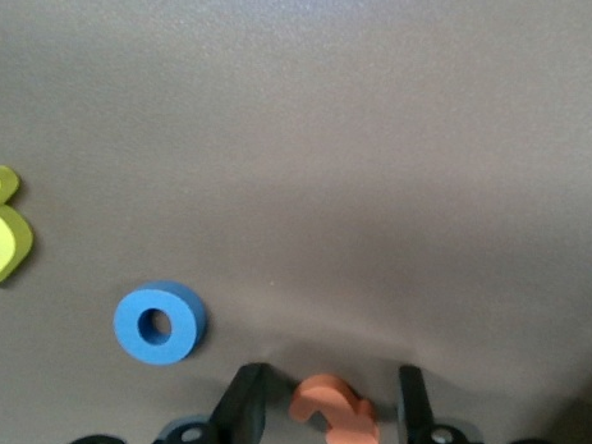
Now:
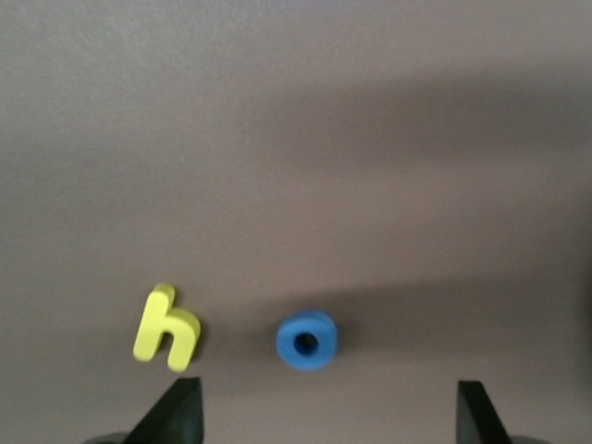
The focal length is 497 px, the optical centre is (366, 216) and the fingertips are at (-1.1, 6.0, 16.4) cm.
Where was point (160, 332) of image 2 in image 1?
out of view
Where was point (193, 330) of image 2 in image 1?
[16, 244]
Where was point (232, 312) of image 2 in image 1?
[82, 245]
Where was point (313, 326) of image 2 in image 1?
[175, 308]
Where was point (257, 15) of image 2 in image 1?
out of view
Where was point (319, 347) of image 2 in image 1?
[170, 338]
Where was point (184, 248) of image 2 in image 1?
[56, 133]
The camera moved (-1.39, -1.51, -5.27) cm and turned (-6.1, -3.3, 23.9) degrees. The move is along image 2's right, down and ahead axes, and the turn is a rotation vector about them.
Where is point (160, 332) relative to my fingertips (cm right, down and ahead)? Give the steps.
Match in image 1: out of view, so can't triangulate
Estimated depth ≈ 20.0 cm
Right of the camera = (x − centre x) × depth ÷ focal length = (160 − 366) × 20.0 ÷ 497 = -8.3 cm
Down from the camera = (y − centre y) × depth ÷ focal length = (332 − 216) × 20.0 ÷ 497 = 4.7 cm
Offset = (right, down, depth) − fingertips = (-8.3, 4.7, 20.0) − (-1.1, 6.0, 16.4) = (-7.2, -1.3, 3.6) cm
Between the fingers? no
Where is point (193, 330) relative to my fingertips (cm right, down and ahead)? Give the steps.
Match in image 1: (16, 244)
Lens distortion: small
With the camera's turn undone = (16, 244) rotated by (6.1, 3.3, -23.9) degrees = (89, 319)
Shift in x = 89 − 193 = -104 px
Pixels from centre = 89 − 366 = -277 px
Depth = (focal length × move right − pixels from centre × move ahead) ÷ shift = (497 × (-1.39) − (-277) × (-5.27)) ÷ (-104) = (-690.83 − 1459.79) ÷ (-104) = -2150.62 ÷ (-104) = 20.7 cm
Right of the camera = (x − centre x) × depth ÷ focal length = (193 − 366) × 20.7 ÷ 497 = -7.2 cm
Down from the camera = (y − centre y) × depth ÷ focal length = (330 − 216) × 20.7 ÷ 497 = 4.7 cm
Offset = (right, down, depth) − fingertips = (-7.2, 4.7, 20.7) − (-1.1, 6.0, 16.4) = (-6.1, -1.3, 4.3) cm
Between the fingers? no
